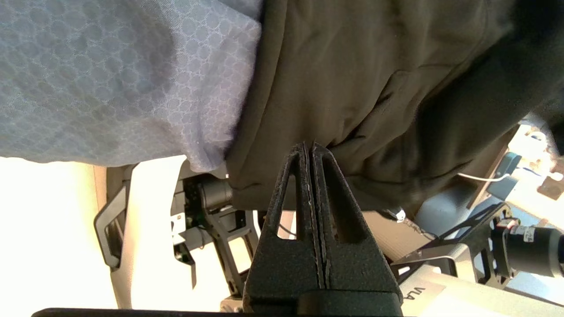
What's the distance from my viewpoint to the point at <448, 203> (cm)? 139.5 cm
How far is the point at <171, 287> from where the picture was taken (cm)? 69.1 cm
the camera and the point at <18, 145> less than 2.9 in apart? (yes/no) no
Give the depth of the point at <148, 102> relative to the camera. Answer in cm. 13.7 cm
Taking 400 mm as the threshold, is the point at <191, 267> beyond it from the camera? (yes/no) yes
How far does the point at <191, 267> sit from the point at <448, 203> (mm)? 1246 mm
